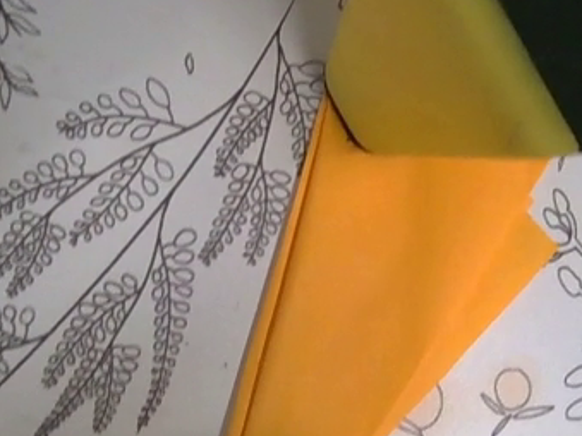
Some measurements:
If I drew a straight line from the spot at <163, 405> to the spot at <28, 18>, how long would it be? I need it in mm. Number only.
59
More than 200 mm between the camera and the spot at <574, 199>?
nope
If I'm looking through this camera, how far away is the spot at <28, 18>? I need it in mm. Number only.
97
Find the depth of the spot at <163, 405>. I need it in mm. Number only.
92
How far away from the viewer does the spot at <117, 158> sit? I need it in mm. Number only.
97
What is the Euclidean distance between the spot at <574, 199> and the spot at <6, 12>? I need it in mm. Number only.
96
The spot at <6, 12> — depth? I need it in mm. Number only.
96
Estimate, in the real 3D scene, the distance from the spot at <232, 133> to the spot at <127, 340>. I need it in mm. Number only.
35
